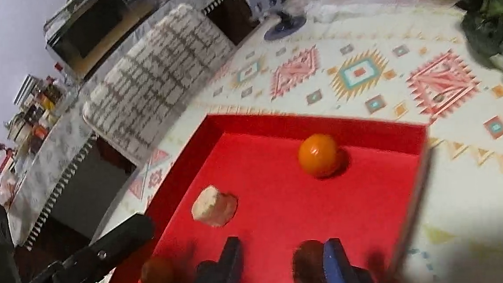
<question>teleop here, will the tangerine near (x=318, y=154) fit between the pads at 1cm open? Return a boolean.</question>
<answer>False</answer>
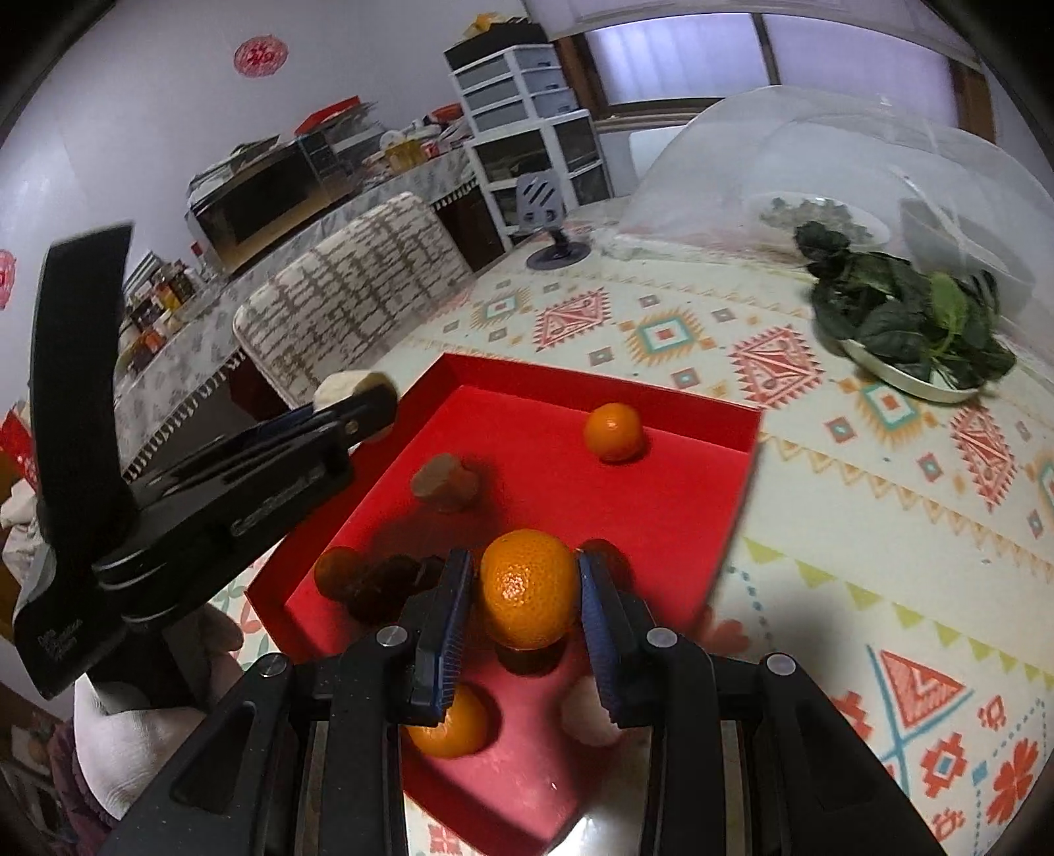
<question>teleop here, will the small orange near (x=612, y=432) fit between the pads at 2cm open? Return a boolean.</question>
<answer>False</answer>
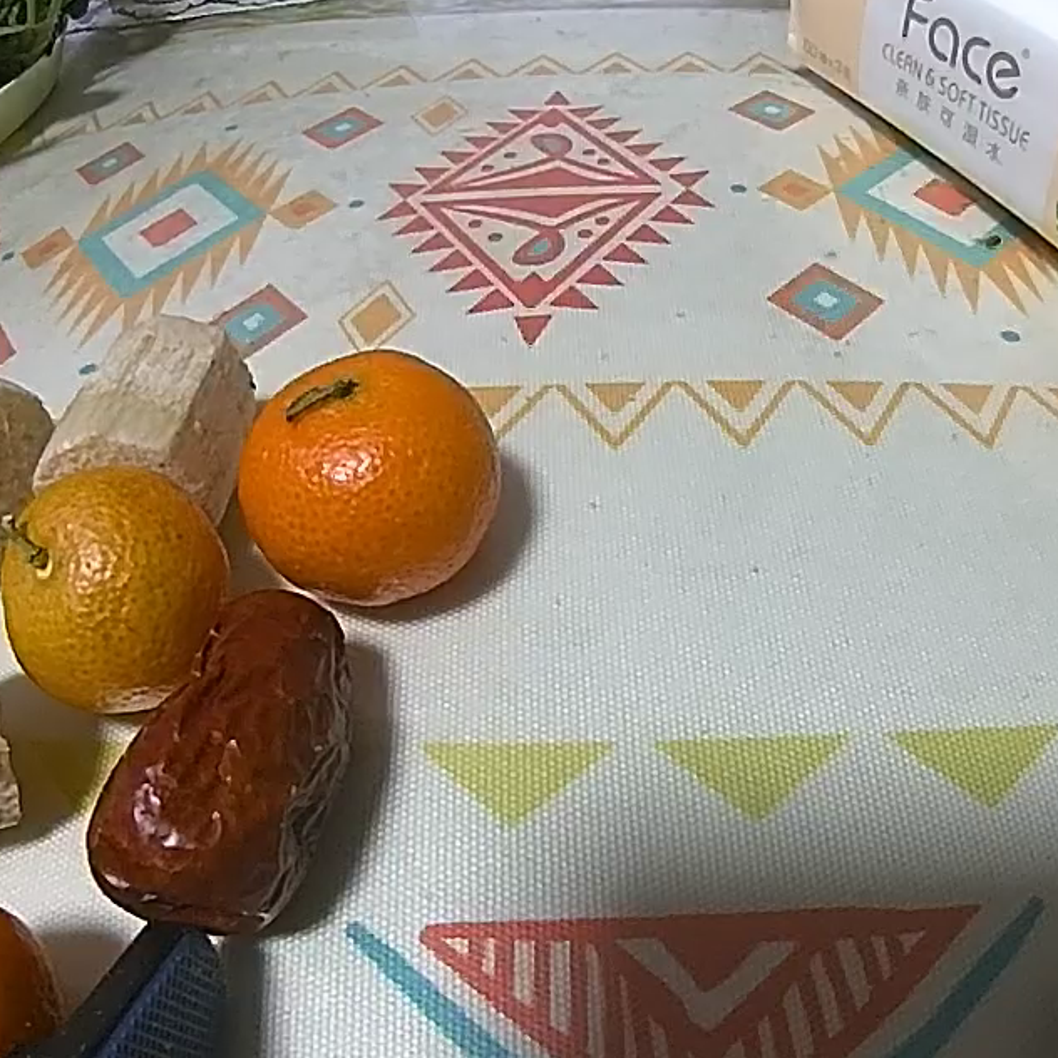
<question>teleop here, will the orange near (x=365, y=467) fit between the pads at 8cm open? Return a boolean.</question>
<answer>True</answer>
